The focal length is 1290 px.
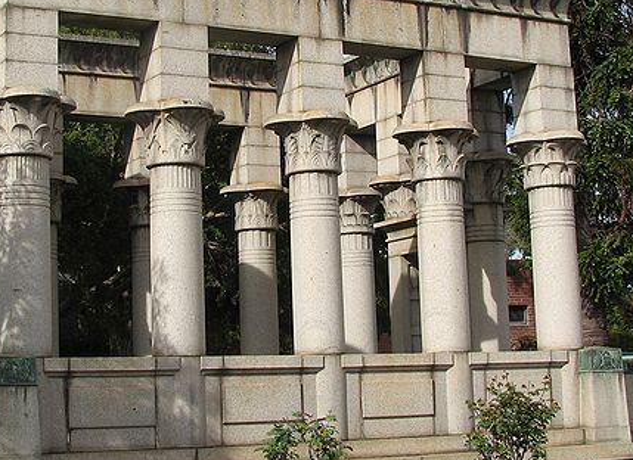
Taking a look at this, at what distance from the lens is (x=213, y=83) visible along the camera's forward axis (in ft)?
75.1

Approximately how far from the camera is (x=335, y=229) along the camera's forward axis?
17435mm

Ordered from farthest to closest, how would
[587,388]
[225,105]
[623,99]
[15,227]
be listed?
[623,99] → [225,105] → [587,388] → [15,227]

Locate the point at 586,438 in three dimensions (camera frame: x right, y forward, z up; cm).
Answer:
(384, 1887, -298)

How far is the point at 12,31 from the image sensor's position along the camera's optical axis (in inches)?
607

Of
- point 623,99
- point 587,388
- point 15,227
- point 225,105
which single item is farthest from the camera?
point 623,99

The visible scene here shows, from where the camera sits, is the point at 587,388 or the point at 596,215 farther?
the point at 596,215

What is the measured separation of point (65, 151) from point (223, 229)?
4.69m

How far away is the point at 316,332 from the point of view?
17054mm

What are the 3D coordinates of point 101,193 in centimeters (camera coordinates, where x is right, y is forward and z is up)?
(-486, 2883, 81)

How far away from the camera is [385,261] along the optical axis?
34.7m

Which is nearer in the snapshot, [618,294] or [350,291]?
[350,291]

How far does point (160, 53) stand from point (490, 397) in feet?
21.8

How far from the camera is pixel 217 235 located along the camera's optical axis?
3157 centimetres

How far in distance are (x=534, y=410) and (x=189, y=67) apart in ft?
20.1

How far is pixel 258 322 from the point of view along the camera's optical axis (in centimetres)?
2238

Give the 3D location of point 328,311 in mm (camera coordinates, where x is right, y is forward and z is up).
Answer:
(151, 17088, -1077)

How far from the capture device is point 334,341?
17.1 meters

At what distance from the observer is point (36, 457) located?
47.9 ft

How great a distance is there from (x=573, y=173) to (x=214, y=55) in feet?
21.8

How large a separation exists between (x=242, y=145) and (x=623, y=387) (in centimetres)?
799

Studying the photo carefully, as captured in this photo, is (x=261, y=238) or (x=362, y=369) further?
(x=261, y=238)

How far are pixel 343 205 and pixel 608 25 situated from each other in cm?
854
